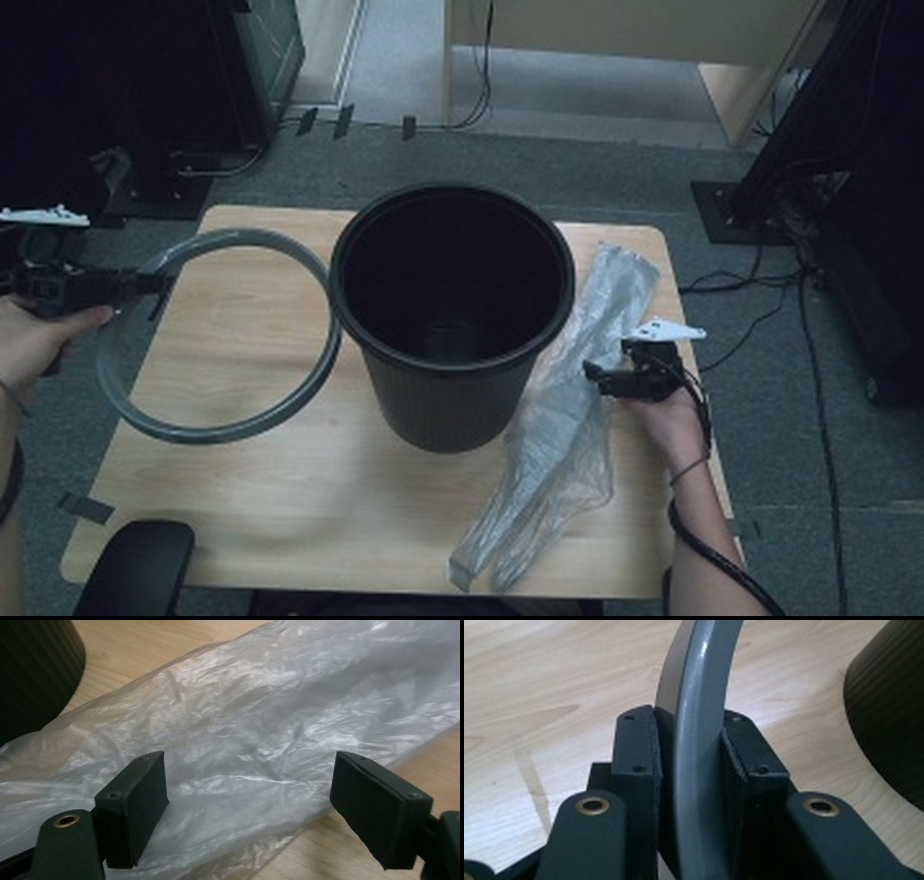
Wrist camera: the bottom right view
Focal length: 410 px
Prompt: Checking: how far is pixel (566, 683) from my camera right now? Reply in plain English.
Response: 31 centimetres.

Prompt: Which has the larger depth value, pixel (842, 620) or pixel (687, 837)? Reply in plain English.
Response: Pixel (842, 620), I'd say.

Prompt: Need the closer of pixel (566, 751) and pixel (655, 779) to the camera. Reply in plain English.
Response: Pixel (655, 779).

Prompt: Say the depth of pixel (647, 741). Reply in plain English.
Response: Roughly 9 centimetres.

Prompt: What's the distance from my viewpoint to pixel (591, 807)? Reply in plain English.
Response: Maybe 7 centimetres.

